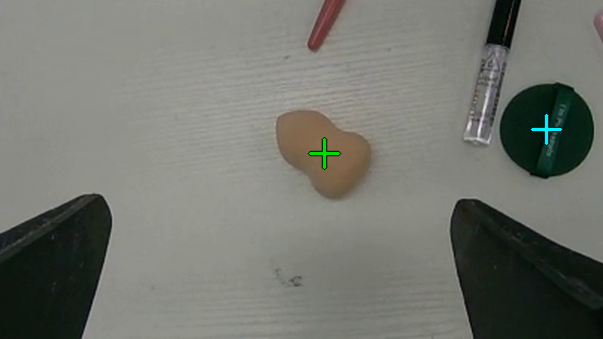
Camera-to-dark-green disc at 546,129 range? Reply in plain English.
From the viewpoint of this photo, the dark-green disc at 546,129 is 32.0 centimetres away.
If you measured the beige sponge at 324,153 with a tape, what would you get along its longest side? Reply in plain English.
The actual length of the beige sponge at 324,153 is close to 5.4 centimetres.
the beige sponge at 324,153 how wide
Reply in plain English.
Edge to edge, the beige sponge at 324,153 spans 3.2 centimetres.
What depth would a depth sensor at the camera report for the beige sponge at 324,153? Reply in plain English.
The beige sponge at 324,153 appears at a camera distance of 30.7 centimetres.
